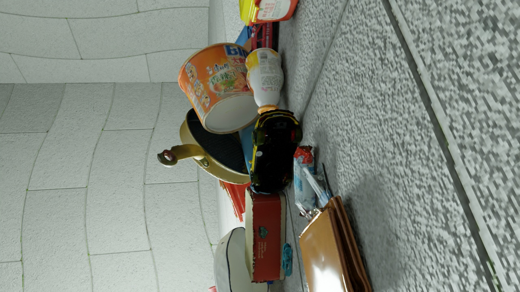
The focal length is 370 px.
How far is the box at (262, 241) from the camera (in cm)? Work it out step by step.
Edges: (265, 194), (264, 282)
Real size ~ 16.6 cm
Size in pixels = sqrt((265 - 264)**2 + (282 - 194)**2) = 88 px
Distance from the camera = focal length * real size / size in pixels = 370 * 16.6 / 88 = 69.8 cm
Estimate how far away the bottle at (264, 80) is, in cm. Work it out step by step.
Edges: (260, 48), (270, 110)
Real size ~ 10.6 cm
Size in pixels = sqrt((270 - 260)**2 + (110 - 48)**2) = 63 px
Distance from the camera = focal length * real size / size in pixels = 370 * 10.6 / 63 = 62.3 cm
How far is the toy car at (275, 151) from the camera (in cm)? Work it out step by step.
Edges: (279, 109), (273, 193)
Real size ~ 13.1 cm
Size in pixels = sqrt((279 - 273)**2 + (193 - 109)**2) = 84 px
Distance from the camera = focal length * real size / size in pixels = 370 * 13.1 / 84 = 57.7 cm
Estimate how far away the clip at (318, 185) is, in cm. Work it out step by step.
Edges: (303, 167), (324, 206)
Real size ~ 5.4 cm
Size in pixels = sqrt((324 - 303)**2 + (206 - 167)**2) = 44 px
Distance from the camera = focal length * real size / size in pixels = 370 * 5.4 / 44 = 45.4 cm
